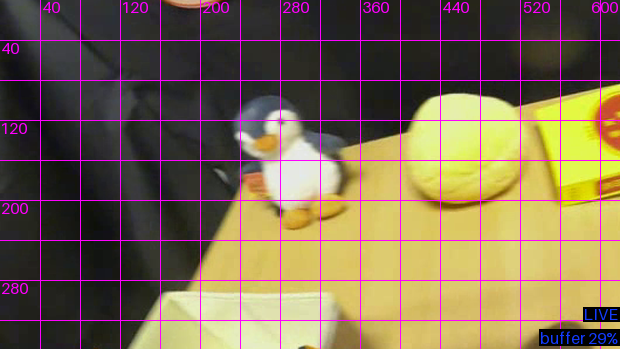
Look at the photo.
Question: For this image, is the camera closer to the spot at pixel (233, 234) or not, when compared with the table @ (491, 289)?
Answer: no

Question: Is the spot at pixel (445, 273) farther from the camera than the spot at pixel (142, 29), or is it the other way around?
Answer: spot at pixel (142, 29)

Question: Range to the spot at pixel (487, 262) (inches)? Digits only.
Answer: 16.5

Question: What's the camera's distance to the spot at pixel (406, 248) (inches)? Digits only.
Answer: 19.6

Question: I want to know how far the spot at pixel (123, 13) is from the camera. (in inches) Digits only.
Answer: 31.7

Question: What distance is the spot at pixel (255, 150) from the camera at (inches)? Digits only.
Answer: 23.0

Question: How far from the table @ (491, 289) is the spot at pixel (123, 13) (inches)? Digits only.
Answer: 38.9

